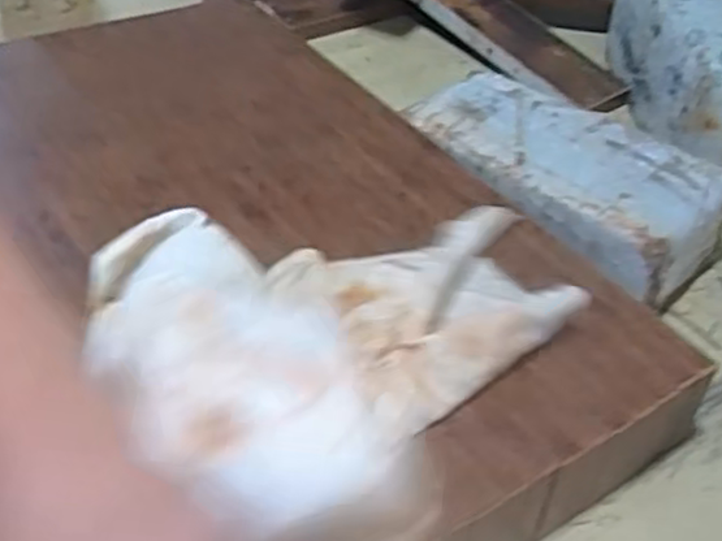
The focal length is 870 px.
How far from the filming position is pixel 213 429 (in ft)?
0.974

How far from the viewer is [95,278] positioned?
0.404 m

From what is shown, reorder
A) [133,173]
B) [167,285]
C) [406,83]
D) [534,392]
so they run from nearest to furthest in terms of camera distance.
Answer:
[167,285]
[534,392]
[133,173]
[406,83]

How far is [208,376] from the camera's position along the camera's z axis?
312 mm

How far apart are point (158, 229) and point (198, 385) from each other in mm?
125

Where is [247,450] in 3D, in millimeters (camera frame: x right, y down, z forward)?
(-37, 60, 291)

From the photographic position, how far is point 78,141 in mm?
531

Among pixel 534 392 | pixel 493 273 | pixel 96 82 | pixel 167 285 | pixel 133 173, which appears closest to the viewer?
pixel 167 285

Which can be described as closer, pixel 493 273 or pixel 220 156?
pixel 493 273

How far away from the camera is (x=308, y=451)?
28.9 centimetres

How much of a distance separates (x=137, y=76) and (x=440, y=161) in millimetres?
222

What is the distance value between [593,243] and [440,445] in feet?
0.642

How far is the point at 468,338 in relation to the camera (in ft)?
1.238

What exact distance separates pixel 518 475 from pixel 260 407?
12.2cm

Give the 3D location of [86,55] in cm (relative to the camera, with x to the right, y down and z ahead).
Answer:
(-19.1, -15.0, 62.2)

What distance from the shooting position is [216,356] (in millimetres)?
316

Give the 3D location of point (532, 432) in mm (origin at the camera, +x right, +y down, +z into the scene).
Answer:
(76, 71, 376)

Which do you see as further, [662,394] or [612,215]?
[612,215]

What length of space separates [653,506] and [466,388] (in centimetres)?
12.6

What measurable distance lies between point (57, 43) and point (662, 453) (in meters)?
0.488

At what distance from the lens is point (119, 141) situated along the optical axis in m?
0.536

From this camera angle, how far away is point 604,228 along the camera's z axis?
1.643 feet

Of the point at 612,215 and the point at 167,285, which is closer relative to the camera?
the point at 167,285
